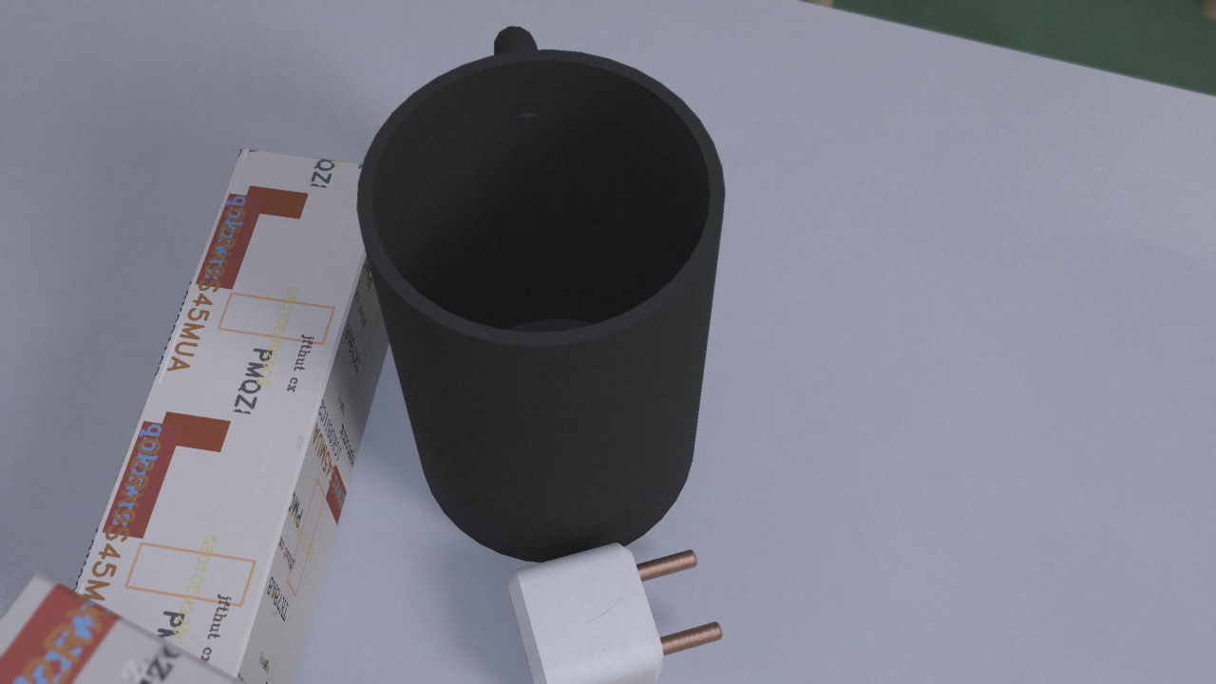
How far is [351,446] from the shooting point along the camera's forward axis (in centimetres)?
35.7

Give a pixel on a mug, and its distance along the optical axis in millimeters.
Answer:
(539, 247), 351 millimeters

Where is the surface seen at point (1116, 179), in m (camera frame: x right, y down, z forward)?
(0.151, -0.048, 0.411)

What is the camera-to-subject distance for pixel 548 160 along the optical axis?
321mm

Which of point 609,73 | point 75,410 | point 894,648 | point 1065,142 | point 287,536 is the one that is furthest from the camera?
point 1065,142

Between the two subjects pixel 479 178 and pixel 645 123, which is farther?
pixel 479 178

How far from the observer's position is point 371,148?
28.0 cm

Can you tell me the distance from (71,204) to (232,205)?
0.271 feet

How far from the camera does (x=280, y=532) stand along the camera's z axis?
0.307 m

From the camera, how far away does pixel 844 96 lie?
1.402ft

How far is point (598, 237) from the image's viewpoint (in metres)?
0.345

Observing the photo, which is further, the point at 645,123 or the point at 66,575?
the point at 66,575

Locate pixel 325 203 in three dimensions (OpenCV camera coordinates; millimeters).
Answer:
(-71, -35, 351)

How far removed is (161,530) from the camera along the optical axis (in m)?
0.306

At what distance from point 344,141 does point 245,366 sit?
0.113 metres

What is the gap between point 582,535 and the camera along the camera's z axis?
33.6 cm

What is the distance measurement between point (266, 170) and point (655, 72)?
0.438ft

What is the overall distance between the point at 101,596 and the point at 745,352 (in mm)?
176
